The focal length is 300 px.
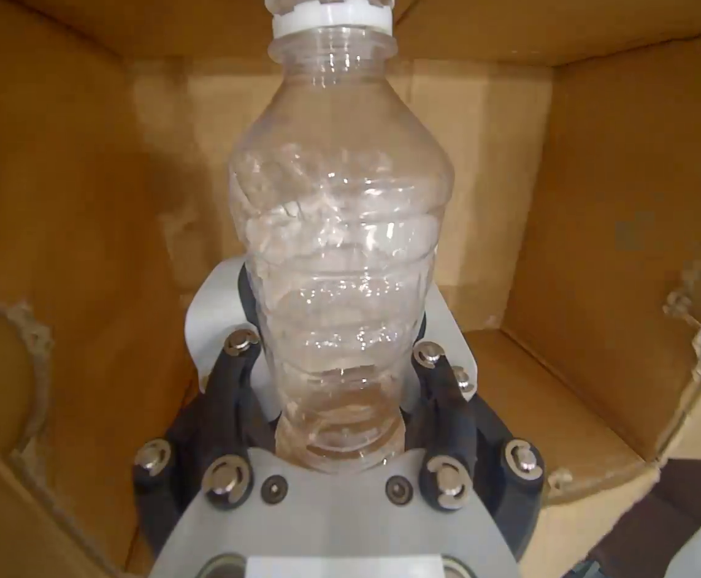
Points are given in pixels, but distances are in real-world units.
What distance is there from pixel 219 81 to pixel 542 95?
0.746 ft

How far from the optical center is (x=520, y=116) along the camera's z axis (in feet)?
0.700

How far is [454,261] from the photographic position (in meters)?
0.257

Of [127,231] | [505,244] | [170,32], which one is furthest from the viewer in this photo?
[505,244]

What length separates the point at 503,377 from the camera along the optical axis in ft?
0.777

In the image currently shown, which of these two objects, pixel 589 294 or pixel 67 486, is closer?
pixel 67 486

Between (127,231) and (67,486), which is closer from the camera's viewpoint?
(67,486)

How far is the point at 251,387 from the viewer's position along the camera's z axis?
89 mm

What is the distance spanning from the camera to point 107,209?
13.5cm

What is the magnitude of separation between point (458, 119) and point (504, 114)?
0.037 m

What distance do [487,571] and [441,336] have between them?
66 mm

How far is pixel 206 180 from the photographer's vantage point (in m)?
0.194

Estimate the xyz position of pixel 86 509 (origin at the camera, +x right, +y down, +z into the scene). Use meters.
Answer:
(-0.104, 0.087, 0.104)

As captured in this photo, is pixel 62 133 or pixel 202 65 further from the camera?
pixel 202 65

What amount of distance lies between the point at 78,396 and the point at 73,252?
5.8 centimetres

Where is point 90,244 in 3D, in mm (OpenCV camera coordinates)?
(-116, -20, 122)

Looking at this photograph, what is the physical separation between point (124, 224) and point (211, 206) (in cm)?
6.1

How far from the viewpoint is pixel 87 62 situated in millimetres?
118

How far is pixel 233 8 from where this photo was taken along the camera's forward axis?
10.6 centimetres

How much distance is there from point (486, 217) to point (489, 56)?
0.113 m

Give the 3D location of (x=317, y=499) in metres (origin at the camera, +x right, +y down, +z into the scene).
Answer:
(-0.006, 0.042, 0.057)

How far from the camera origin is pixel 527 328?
0.265 metres

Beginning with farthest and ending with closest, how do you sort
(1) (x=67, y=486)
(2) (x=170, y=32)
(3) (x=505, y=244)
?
(3) (x=505, y=244), (2) (x=170, y=32), (1) (x=67, y=486)
